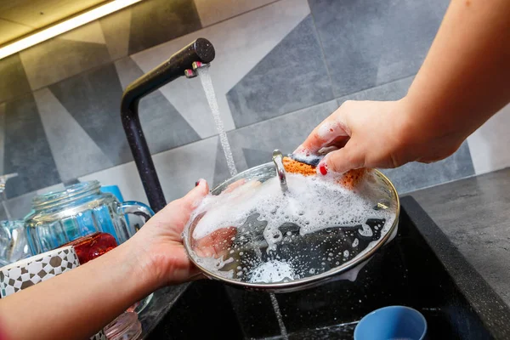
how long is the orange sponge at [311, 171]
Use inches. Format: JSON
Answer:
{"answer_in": 3.7}
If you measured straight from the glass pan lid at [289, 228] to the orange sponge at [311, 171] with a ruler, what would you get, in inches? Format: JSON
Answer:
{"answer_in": 3.3}
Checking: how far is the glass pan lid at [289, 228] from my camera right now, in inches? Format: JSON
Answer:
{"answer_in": 22.1}
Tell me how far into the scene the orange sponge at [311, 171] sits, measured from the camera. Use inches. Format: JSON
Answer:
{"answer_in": 23.9}
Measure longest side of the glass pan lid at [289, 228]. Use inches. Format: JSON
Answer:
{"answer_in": 9.4}
